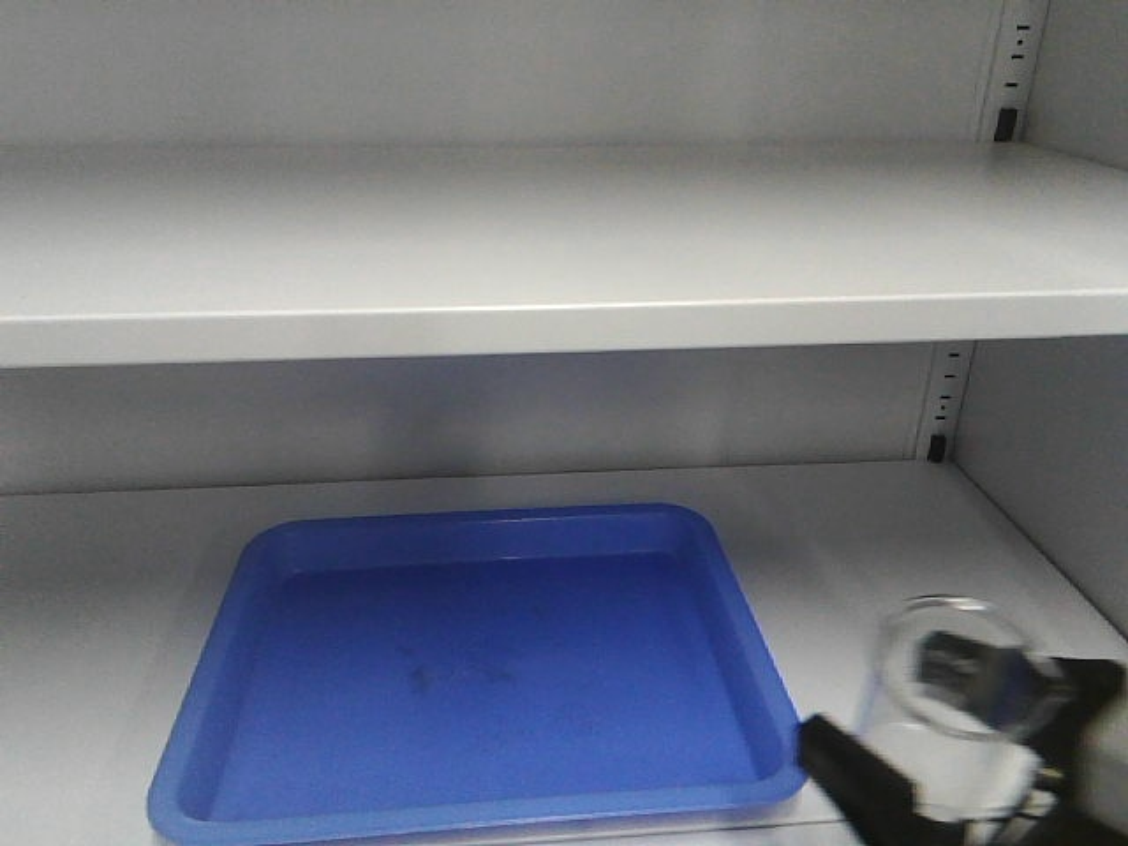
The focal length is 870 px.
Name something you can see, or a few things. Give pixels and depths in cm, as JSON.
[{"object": "black shelf support clip", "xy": [1009, 118], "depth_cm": 65.8}, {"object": "black lower shelf clip", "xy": [938, 441], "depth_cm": 77.9}]
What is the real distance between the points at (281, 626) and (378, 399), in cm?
22.2
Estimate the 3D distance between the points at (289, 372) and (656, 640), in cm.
36.8
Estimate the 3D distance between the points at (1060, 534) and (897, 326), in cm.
39.7
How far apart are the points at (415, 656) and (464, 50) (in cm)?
42.2
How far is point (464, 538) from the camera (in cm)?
63.3
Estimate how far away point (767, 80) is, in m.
0.65
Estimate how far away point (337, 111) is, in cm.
63.2
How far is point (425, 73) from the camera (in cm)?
62.5
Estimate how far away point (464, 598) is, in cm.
60.1
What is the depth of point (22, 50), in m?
0.59
